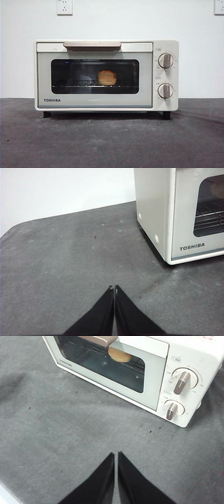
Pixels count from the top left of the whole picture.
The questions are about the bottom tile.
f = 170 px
Input: Quick one: the spot at column 91, row 400 nearer the lens than the oven at pixel column 151, row 367?
[A] No [B] Yes
Output: [A]
Input: The spot at column 141, row 501 vs the spot at column 193, row 502, which is nearer the lens?
[A] the spot at column 193, row 502 [B] the spot at column 141, row 501
Output: [B]
Input: For the log: distance between the spot at column 91, row 400 and the oven at pixel column 151, row 367?
[A] 0.20 m [B] 0.14 m
Output: [A]
Input: Work out how much farther the spot at column 99, row 422 lies from the camera than the spot at column 93, row 337 does.
[A] 0.14 m [B] 0.57 m [C] 0.07 m [D] 0.29 m
Output: [A]
Input: Looking at this photo, what's the depth of the spot at column 25, row 344?
[A] 0.58 m [B] 1.25 m
Output: [A]
Input: What's the camera depth reading for the spot at column 72, row 402?
[A] 0.44 m [B] 0.68 m
Output: [A]
Input: If you stretched a string from the spot at column 25, row 344 straight to the spot at column 141, row 501, how long would it be?
[A] 1.91 m [B] 1.12 m [C] 0.39 m [D] 0.66 m
Output: [D]
Input: what's the real distance the spot at column 93, row 337 to the spot at column 99, row 422
[A] 0.13 m [B] 0.19 m
Output: [B]
